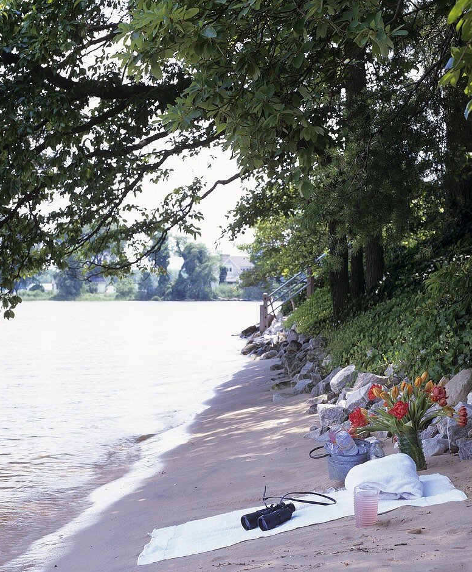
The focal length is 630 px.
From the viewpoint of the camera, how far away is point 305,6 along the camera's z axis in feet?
14.3

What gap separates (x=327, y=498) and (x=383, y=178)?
4.42 m

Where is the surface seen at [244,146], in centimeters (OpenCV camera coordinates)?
(7, -106, 482)

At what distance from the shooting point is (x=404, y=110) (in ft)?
27.9

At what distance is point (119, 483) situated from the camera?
25.5 feet

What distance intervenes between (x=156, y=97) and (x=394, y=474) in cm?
704

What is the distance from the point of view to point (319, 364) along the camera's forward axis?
11891mm

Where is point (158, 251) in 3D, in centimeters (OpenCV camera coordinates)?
(-159, -70, 1299)

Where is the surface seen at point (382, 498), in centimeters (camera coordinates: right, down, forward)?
(108, 157, 465)

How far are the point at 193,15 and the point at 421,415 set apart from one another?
3743mm

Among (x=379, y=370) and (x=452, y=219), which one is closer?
(x=379, y=370)

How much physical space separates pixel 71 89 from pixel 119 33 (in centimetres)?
212

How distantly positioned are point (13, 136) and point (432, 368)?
581 centimetres

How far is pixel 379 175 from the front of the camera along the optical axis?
802 cm

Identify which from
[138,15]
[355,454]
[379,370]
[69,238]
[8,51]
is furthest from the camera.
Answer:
[69,238]

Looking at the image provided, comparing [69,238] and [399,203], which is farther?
[69,238]

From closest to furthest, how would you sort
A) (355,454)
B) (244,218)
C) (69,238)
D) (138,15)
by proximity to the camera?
(138,15) → (355,454) → (69,238) → (244,218)

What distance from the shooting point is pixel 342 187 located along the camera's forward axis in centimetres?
789

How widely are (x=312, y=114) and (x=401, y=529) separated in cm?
586

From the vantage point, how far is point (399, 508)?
14.5 ft

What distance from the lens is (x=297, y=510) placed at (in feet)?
16.4

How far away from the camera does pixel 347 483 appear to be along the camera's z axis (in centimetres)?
500

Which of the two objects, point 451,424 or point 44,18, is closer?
point 451,424
